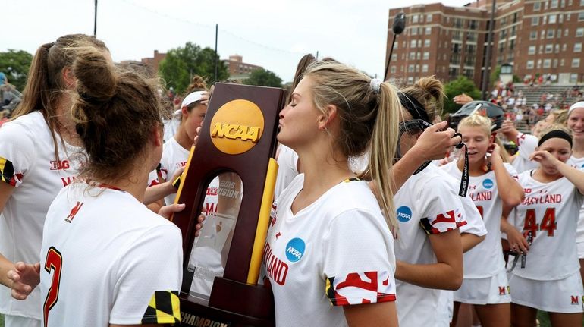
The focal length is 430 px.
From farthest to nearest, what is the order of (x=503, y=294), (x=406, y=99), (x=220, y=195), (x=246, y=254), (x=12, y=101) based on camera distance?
(x=12, y=101) → (x=503, y=294) → (x=406, y=99) → (x=220, y=195) → (x=246, y=254)

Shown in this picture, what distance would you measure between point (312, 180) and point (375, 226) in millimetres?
364

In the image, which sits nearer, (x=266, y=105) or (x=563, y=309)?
(x=266, y=105)

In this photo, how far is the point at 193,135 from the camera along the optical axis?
3.34 m

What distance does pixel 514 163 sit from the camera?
5066 millimetres

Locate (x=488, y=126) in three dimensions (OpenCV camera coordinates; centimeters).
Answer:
(155, -29, 338)

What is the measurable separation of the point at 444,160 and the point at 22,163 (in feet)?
14.7

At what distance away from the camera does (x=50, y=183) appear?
1.84 metres

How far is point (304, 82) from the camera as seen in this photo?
1581 mm

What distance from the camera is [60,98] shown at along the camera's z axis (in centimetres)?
197

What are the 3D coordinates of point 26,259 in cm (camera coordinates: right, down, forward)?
(-115, 42, 186)

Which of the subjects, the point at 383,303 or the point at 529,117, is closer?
the point at 383,303

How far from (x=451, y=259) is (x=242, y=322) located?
3.26ft

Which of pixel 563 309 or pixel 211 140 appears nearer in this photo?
pixel 211 140

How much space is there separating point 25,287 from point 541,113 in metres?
44.8

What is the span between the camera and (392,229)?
1927 millimetres

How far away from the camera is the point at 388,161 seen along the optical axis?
1.49m

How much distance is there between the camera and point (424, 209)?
74.9 inches

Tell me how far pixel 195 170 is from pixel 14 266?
777mm

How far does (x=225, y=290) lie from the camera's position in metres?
1.41

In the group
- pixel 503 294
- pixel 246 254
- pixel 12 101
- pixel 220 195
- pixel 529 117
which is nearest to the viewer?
pixel 246 254

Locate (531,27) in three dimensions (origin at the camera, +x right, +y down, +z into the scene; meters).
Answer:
(43.27, -24.55, 77.62)

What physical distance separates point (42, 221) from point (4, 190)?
21cm
